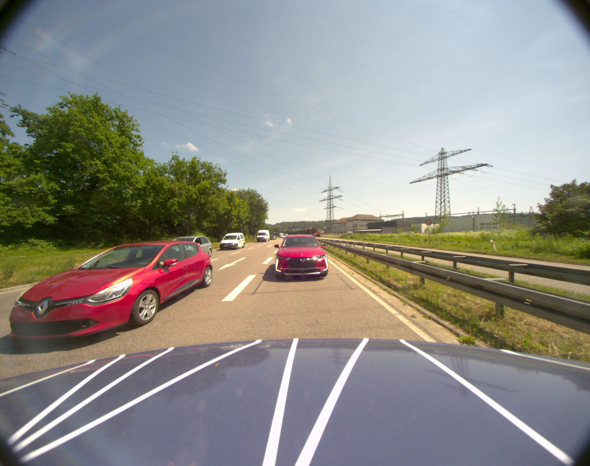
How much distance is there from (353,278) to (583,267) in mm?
13674

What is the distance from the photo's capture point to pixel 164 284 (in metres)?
4.21

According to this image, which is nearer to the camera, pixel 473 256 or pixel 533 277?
pixel 533 277

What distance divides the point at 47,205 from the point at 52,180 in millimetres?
2082

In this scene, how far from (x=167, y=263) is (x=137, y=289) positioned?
1.51m

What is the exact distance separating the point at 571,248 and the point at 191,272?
21.9m

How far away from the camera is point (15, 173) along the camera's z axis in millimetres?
14624

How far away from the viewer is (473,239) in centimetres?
2482

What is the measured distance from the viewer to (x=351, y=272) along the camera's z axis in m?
8.57

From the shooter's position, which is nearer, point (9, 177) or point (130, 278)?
point (130, 278)

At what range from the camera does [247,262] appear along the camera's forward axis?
12.6 meters

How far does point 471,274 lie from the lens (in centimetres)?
765

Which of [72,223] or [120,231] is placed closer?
[72,223]

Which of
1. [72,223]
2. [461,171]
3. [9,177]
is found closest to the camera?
[9,177]

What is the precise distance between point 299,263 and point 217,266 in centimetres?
620

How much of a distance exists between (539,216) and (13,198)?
4774 cm

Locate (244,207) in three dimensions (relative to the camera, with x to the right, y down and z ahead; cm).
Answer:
(-1083, -593, 4373)

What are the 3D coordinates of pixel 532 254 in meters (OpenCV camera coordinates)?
(16.33, 1.29, 14.31)

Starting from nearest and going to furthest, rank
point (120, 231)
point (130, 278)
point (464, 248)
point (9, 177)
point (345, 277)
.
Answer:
point (130, 278)
point (345, 277)
point (9, 177)
point (464, 248)
point (120, 231)

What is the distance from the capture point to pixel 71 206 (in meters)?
17.0

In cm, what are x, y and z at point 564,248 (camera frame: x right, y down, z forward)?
(1760, 84, 1361)

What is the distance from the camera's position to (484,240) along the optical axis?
2403 centimetres

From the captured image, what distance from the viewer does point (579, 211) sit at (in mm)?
17541
